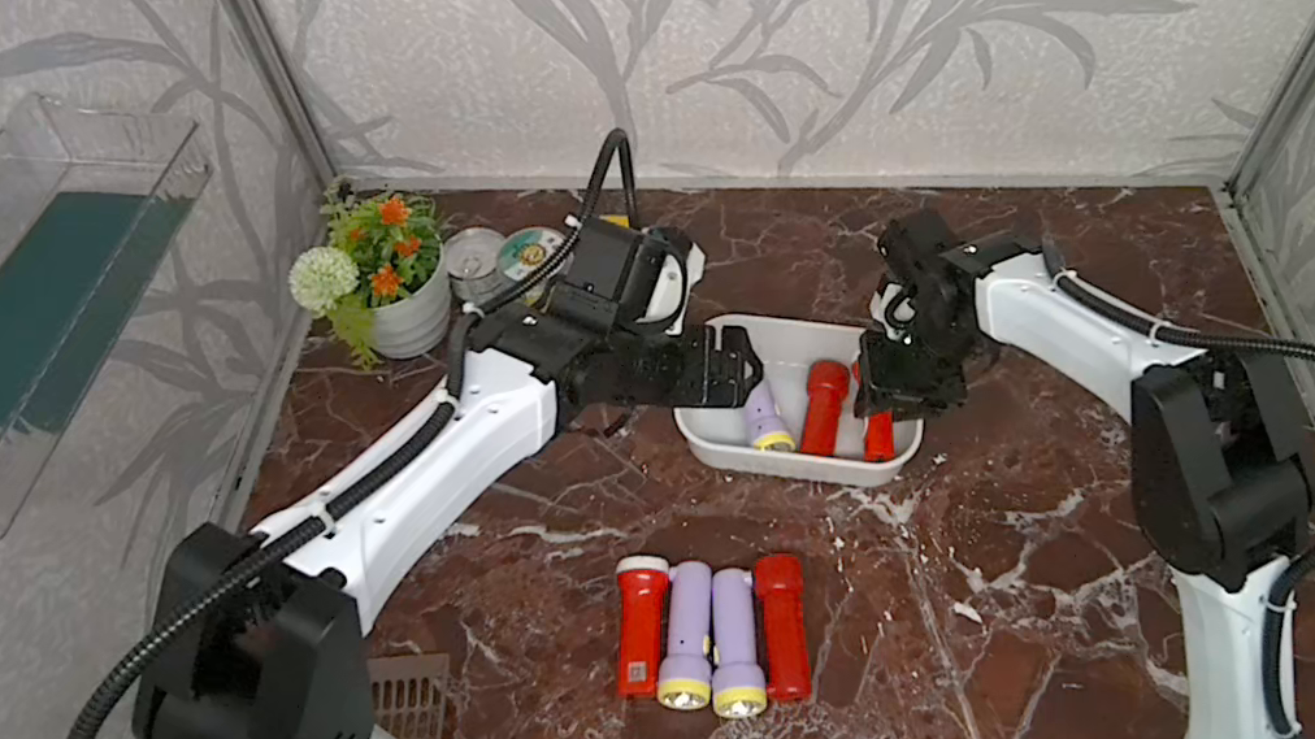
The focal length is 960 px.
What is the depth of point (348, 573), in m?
0.451
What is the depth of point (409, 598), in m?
0.899
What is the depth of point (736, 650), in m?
0.837
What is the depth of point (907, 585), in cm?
90.6
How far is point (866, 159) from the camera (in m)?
1.254
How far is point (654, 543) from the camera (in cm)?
93.5
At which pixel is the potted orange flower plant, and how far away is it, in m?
(381, 278), 0.969 m
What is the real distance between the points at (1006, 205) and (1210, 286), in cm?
25.6
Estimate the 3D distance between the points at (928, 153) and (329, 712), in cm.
98.1
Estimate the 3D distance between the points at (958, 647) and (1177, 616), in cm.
28.0
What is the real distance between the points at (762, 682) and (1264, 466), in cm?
45.3
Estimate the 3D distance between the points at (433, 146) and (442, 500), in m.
0.804
